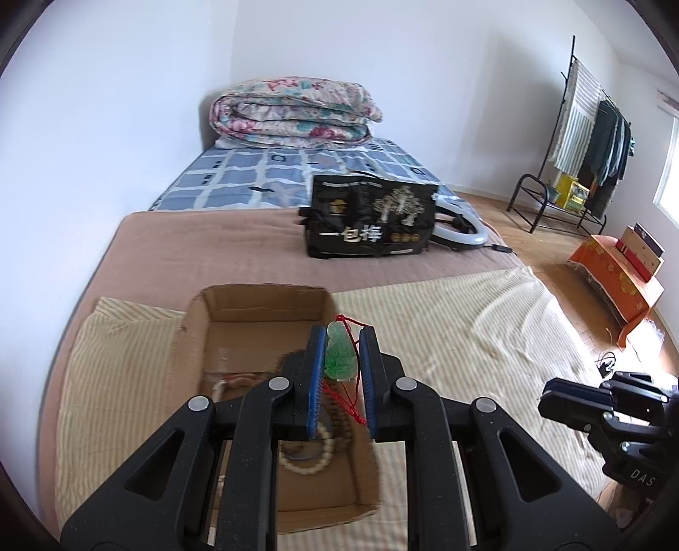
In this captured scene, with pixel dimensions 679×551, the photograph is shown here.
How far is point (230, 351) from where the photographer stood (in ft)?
0.946

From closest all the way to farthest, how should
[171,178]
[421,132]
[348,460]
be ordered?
[348,460]
[171,178]
[421,132]

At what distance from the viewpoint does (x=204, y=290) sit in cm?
28.5

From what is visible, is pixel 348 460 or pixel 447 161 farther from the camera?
pixel 447 161

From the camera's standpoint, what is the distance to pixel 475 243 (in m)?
0.546

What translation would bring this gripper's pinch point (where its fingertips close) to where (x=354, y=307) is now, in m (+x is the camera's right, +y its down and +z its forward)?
(0.021, 0.023, 0.252)

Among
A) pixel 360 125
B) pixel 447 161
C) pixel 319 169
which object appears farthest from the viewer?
pixel 447 161

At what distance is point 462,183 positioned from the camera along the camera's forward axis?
1.850 m

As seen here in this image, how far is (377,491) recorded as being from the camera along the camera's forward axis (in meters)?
0.149

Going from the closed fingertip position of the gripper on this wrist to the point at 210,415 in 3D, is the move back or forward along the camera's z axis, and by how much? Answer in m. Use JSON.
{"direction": "back", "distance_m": 0.067}

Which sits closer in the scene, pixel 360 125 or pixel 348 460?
pixel 348 460

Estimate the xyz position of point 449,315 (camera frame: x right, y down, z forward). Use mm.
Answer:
(175, 78, 392)

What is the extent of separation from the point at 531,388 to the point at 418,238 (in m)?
0.340

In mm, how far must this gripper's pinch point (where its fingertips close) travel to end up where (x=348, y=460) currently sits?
178

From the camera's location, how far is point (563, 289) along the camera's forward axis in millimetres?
1084

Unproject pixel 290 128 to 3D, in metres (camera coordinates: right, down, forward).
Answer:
(-0.212, -0.592, 0.985)

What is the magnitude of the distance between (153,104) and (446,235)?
0.823 metres

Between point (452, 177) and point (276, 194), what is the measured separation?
162.6cm

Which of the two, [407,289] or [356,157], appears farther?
[356,157]

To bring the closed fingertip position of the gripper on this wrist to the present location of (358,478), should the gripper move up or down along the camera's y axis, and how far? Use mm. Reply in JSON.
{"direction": "down", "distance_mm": 166}

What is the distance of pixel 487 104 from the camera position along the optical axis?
4.637 feet

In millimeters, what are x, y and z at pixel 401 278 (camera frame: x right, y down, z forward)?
(108, 19, 455)

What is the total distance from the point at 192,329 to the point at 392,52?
1704 mm

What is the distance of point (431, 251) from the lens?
537mm

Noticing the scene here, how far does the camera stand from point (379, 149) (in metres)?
1.249

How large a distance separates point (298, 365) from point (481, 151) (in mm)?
2139

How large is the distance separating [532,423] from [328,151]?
114.2 centimetres
